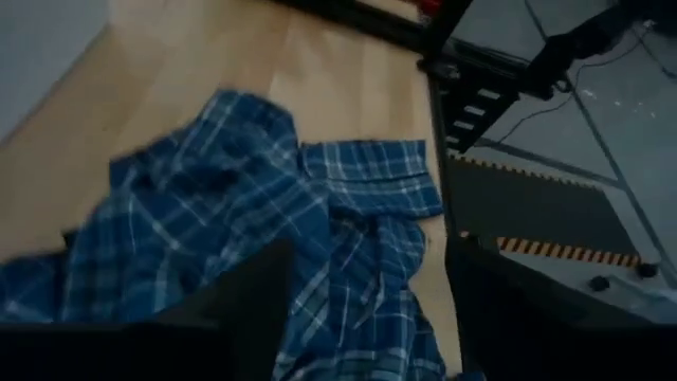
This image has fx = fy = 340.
In this image, the depth of the plaid is roughly 35.8 centimetres.
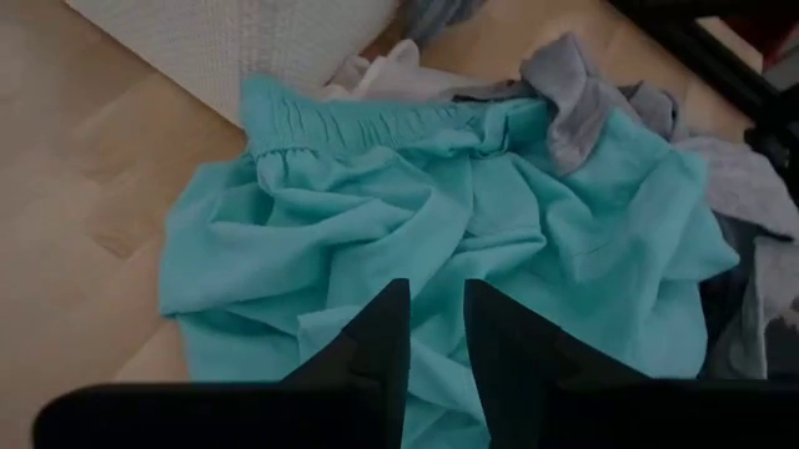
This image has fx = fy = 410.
In this image, the depth of the bright turquoise garment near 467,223 is roughly 22.1 centimetres.
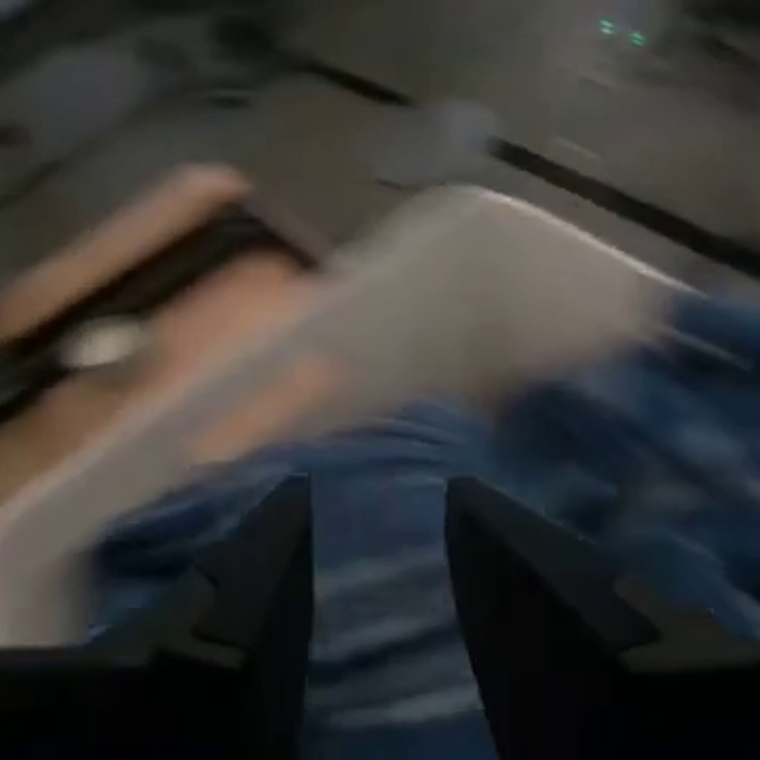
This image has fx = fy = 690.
In this image, the depth of the white bin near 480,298 is roughly 36.7 centimetres.
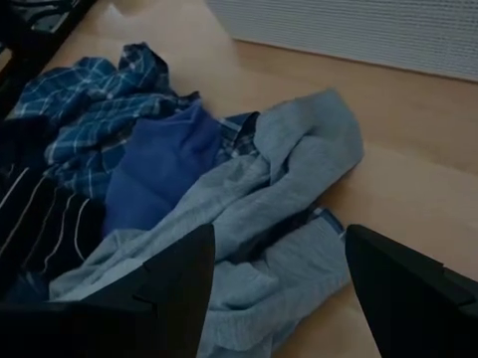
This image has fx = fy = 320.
In this image, the depth of the grey garment near 265,185 is roughly 25.3 centimetres.
